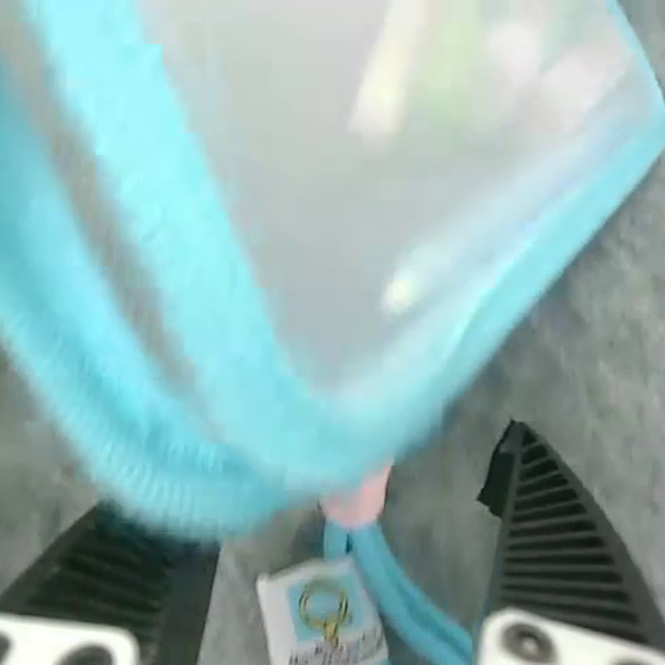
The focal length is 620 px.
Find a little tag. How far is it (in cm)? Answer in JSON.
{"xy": [323, 610], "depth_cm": 16.3}
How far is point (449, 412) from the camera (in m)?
0.181
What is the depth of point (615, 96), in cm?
20.9
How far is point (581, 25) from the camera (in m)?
0.216
